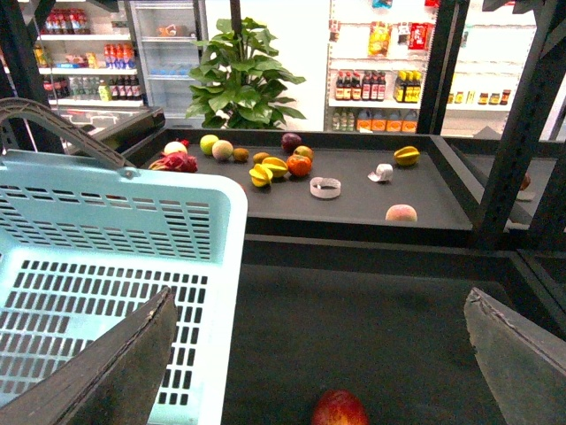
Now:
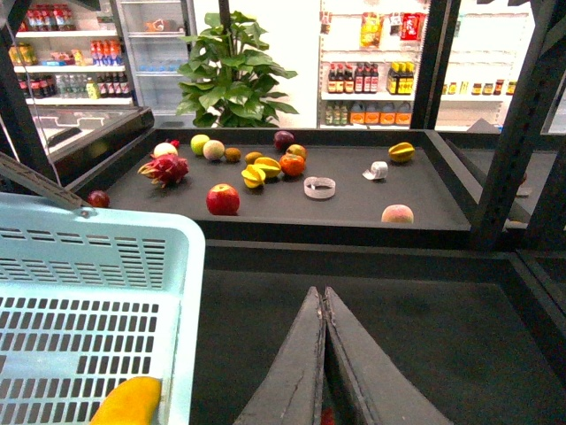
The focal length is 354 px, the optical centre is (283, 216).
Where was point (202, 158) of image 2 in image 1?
[211, 158]
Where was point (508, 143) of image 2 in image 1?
[509, 143]
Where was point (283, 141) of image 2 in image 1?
[290, 143]
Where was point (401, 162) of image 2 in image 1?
[406, 165]
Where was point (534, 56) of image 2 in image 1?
[535, 58]
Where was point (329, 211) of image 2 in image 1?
[334, 209]
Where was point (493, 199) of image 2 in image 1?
[495, 198]
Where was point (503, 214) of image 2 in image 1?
[504, 213]
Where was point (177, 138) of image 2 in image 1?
[187, 138]
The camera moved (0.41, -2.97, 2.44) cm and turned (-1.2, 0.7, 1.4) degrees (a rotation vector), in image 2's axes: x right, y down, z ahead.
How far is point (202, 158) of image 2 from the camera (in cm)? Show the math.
In image 1: (211, 158)
Lens distortion: small
Without the rotation = (211, 158) rotated by (1.2, -0.7, -1.4) degrees = (205, 152)
Disparity in y = 152 - 158 = -6 px, too small to triangulate
Estimated depth: about 141.3 cm
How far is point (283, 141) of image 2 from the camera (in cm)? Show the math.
In image 1: (290, 143)
Lens distortion: small
Without the rotation = (290, 143) rotated by (1.2, -0.7, -1.4) degrees = (284, 135)
Disparity in y = 135 - 141 = -6 px, too small to triangulate
Estimated depth: about 145.6 cm
